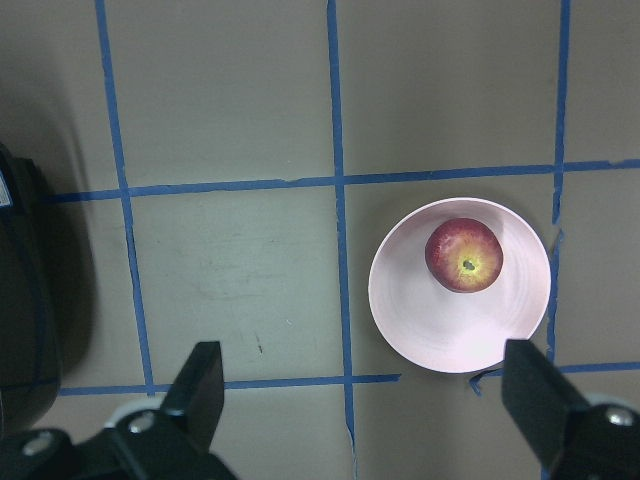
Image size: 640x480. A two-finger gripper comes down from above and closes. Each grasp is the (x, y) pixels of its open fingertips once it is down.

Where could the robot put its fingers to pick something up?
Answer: [[432, 286], [491, 219]]

